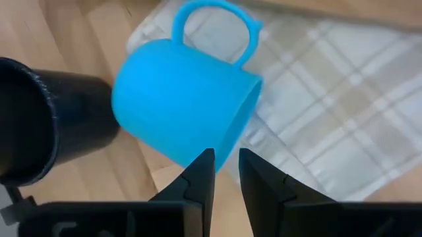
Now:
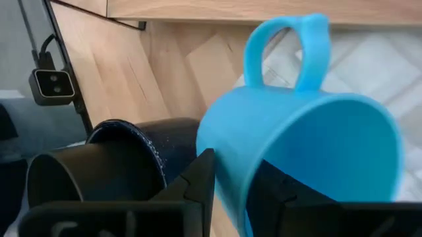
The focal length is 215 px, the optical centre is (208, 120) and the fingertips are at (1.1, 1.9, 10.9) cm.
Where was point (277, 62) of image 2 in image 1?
[164, 21]
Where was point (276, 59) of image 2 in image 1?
[163, 18]
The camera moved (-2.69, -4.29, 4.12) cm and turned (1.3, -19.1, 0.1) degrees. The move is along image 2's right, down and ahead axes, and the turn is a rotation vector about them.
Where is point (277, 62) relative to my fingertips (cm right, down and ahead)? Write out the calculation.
In image 1: (164, 21)
Lens distortion: small
Without the rotation = (164, 21) rotated by (-1.3, 19.1, -0.1) degrees = (236, 28)
Parallax in x = 236 - 277 = -41 px
Pixels from centre = 236 - 208 = 28 px
Depth = (focal length * move right - pixels from centre * move ahead) / parallax = (215 * (-2.69) - 28 * 4.12) / (-41) = (-578.35 - 115.36) / (-41) = -693.71 / (-41) = 16.9 cm
Right of the camera = (x - centre x) * depth / focal length = (277 - 208) * 16.9 / 215 = 5.4 cm
Down from the camera = (y - centre y) * depth / focal length = (62 - 120) * 16.9 / 215 = -4.6 cm
From the fingertips = (right, down, depth) - fingertips = (5.4, -4.6, 16.9) - (1.1, 1.9, 10.9) = (4.3, -6.5, 6.0) cm
Is that point where the fingertips would close? no
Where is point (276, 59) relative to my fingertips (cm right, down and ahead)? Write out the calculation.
In image 1: (163, 18)
Lens distortion: small
Without the rotation = (163, 18) rotated by (-1.3, 19.1, -0.1) degrees = (235, 25)
Parallax in x = 235 - 276 = -41 px
Pixels from centre = 235 - 208 = 27 px
Depth = (focal length * move right - pixels from centre * move ahead) / parallax = (215 * (-2.69) - 27 * 4.12) / (-41) = (-578.35 - 111.24) / (-41) = -689.59 / (-41) = 16.8 cm
Right of the camera = (x - centre x) * depth / focal length = (276 - 208) * 16.8 / 215 = 5.3 cm
Down from the camera = (y - centre y) * depth / focal length = (59 - 120) * 16.8 / 215 = -4.8 cm
From the fingertips = (right, down, depth) - fingertips = (5.3, -4.8, 16.8) - (1.1, 1.9, 10.9) = (4.2, -6.7, 5.9) cm
Is that point where the fingertips would close? no
